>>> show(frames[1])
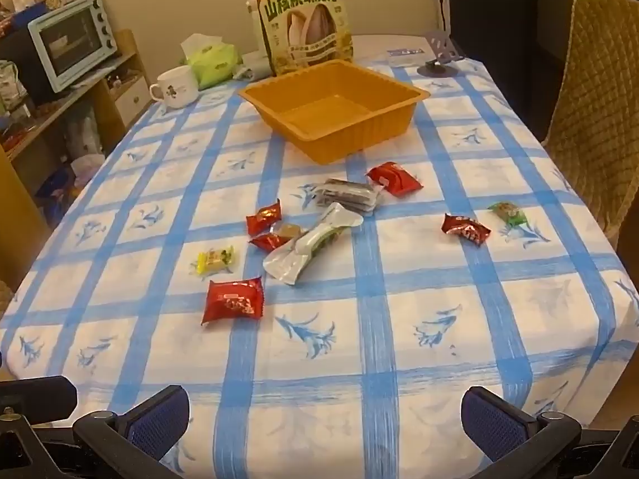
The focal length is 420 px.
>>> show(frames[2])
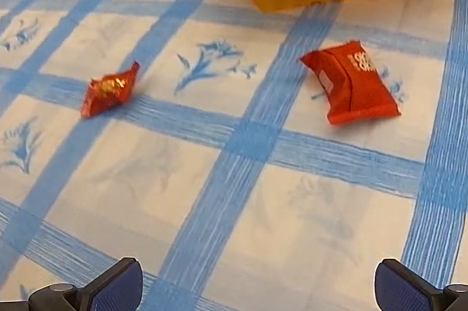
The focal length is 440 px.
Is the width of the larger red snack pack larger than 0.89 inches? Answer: yes
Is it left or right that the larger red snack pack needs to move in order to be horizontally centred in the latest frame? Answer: left
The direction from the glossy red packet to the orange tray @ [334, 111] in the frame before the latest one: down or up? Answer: up
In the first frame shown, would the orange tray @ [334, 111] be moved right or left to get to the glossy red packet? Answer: left
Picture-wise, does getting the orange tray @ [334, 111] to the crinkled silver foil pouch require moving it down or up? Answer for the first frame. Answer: down
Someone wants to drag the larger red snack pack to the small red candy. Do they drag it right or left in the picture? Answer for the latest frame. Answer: left
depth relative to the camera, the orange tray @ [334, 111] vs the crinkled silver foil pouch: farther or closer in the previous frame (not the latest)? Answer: farther
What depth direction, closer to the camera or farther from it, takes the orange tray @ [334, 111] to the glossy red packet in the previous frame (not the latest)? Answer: closer
